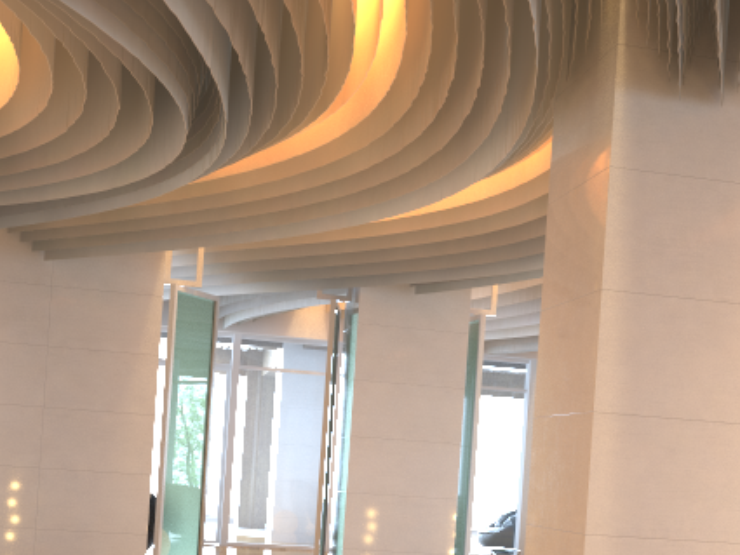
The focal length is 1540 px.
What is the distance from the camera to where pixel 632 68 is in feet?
26.2

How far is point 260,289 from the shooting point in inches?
733

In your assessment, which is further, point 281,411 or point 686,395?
point 281,411

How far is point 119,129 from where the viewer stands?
38.4 feet

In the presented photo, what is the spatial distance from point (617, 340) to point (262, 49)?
13.7ft

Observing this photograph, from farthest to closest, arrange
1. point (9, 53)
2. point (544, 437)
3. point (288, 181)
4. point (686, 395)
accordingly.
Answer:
point (288, 181) > point (9, 53) > point (544, 437) > point (686, 395)

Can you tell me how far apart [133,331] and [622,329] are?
10195 millimetres

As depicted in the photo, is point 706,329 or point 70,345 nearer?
point 706,329

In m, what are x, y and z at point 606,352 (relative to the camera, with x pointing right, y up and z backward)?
(1.19, -0.37, -7.80)

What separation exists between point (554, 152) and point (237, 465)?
16.2 m

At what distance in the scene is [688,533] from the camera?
775cm

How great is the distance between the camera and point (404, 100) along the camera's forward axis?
1035 centimetres

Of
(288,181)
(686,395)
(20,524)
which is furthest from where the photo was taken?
(20,524)

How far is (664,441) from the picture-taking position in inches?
307

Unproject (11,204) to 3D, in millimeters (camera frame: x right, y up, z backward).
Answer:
(-2919, 563, -13505)

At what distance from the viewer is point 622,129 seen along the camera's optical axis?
313 inches

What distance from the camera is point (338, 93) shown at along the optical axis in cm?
1034

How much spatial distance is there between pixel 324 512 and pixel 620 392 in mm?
10818

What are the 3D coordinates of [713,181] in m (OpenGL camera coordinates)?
(1.77, 0.51, -7.98)

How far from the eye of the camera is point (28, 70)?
39.2 feet

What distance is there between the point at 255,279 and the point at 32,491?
3496 millimetres

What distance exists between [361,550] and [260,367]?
8.01 meters

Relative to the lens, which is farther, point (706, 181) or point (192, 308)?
point (192, 308)
